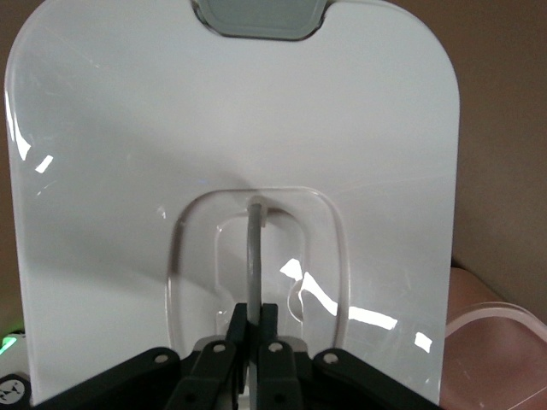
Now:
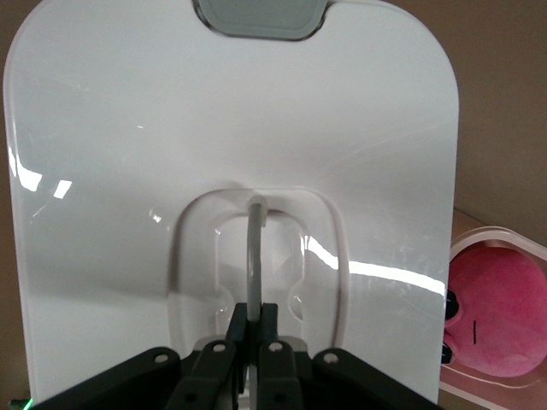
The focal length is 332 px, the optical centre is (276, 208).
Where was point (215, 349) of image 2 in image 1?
on the gripper
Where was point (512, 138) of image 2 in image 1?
out of view
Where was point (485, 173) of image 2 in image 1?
[510, 244]
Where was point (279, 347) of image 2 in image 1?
on the gripper
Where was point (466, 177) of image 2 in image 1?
[489, 243]
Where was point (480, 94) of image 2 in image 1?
[525, 161]
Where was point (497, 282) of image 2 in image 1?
[499, 365]
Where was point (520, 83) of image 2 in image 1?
out of view
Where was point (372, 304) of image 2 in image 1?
hidden
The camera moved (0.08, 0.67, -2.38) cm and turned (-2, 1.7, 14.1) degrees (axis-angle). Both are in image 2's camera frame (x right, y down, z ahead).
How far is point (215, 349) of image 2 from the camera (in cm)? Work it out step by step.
Same point in image 1: it moves with the camera, so can't triangulate
Depth by eye ≈ 11.7 cm
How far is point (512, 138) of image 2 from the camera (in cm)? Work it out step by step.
Same point in image 1: out of view, so can't triangulate
Depth by eye ≈ 47.2 cm
